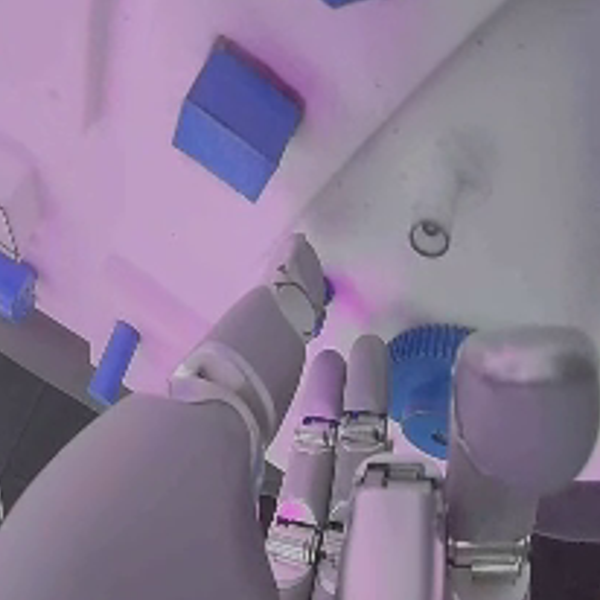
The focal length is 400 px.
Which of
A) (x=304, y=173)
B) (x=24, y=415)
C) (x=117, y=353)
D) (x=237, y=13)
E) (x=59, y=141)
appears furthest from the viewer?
(x=24, y=415)

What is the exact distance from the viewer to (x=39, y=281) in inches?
9.73

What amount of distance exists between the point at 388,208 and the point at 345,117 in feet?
0.09

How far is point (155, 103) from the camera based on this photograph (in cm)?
10.3

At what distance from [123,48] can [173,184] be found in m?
0.04

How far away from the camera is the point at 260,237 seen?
12.8 centimetres

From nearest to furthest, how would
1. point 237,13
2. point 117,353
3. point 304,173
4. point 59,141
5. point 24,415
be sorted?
point 237,13, point 304,173, point 59,141, point 117,353, point 24,415

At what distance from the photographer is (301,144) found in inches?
3.80

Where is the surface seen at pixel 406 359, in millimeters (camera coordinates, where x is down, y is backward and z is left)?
(14, -130, -35)

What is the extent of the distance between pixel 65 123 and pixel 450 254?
0.405 feet

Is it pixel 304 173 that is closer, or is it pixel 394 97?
pixel 394 97

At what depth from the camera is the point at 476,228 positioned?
0.329 ft

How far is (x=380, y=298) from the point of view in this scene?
13.3 cm

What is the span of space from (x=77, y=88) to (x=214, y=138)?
58 millimetres

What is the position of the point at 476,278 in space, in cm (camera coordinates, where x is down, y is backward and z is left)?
(-0.7, -11.0, -5.0)

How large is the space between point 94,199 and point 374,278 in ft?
0.36

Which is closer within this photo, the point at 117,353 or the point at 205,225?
the point at 205,225

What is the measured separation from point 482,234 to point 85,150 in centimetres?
12.8

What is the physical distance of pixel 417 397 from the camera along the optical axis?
0.13m

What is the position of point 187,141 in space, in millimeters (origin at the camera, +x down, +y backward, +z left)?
(-28, -82, 22)

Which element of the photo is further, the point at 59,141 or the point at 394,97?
the point at 59,141

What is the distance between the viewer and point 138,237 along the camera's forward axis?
6.14 inches

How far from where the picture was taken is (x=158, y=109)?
104 mm
